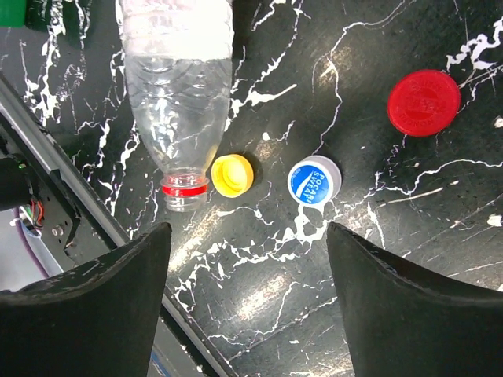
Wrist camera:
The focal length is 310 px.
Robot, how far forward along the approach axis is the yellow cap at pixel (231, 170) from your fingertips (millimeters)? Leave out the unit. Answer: 75
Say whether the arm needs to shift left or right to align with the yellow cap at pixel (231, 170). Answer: left
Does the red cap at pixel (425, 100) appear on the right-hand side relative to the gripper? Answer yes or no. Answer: Yes
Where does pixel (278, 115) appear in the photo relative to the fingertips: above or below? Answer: Above
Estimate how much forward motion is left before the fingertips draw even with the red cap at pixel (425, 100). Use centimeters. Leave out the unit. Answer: 4.5
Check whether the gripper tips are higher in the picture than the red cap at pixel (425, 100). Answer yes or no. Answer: No
